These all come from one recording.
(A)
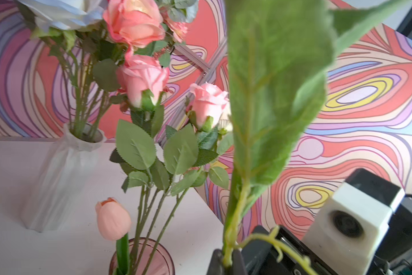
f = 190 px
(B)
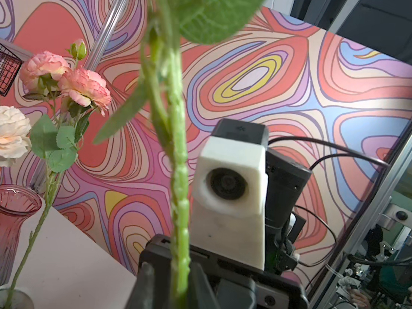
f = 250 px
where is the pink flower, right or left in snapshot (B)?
left
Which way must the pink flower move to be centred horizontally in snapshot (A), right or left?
right
